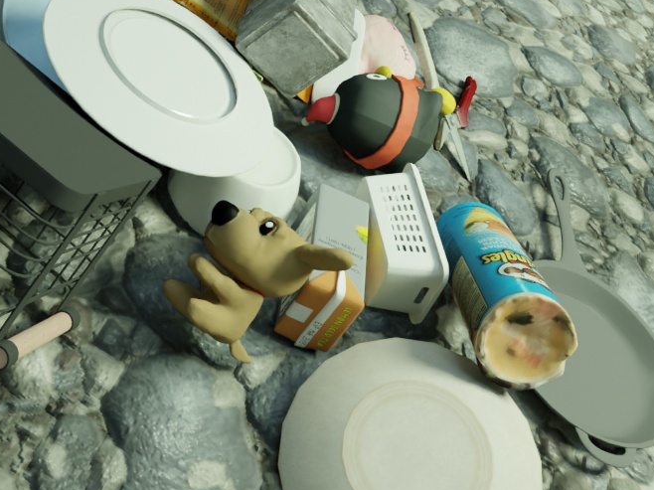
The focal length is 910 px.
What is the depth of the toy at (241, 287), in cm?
67.3
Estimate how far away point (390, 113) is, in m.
0.839
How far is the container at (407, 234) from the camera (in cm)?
80.2
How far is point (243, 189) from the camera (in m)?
0.753
